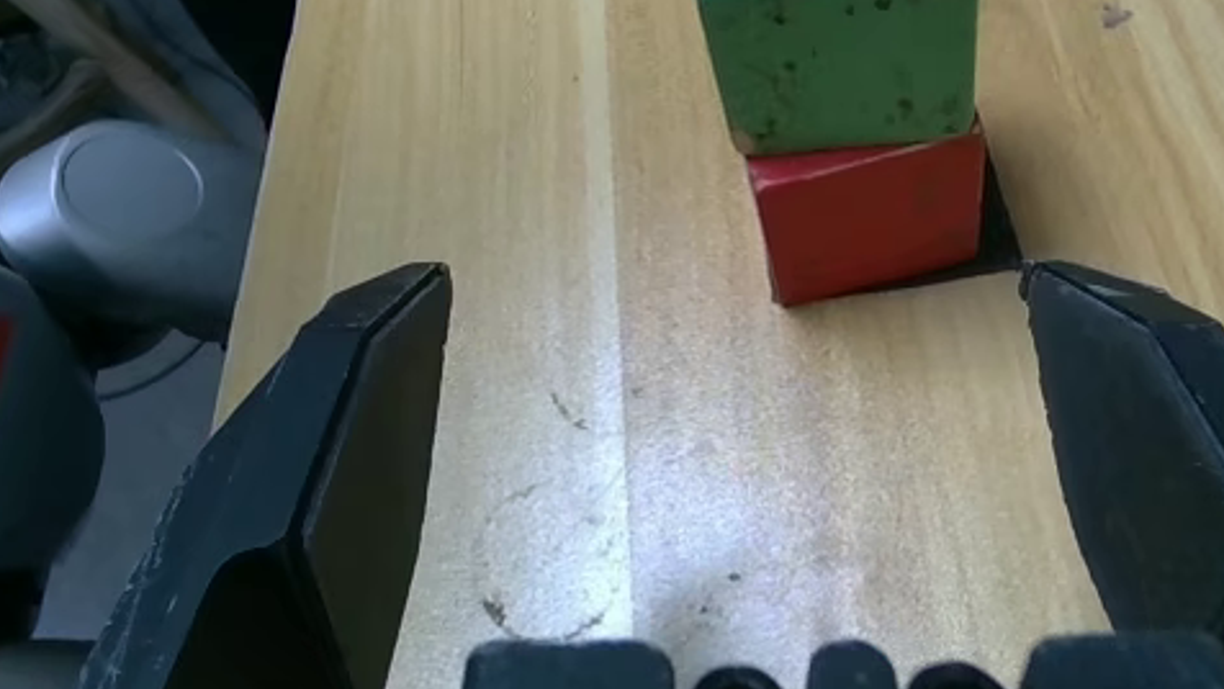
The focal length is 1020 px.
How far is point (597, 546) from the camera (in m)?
0.183
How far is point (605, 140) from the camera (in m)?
0.236
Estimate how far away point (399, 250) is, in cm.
23.1
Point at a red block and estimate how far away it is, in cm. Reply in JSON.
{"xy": [855, 219], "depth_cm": 18.1}
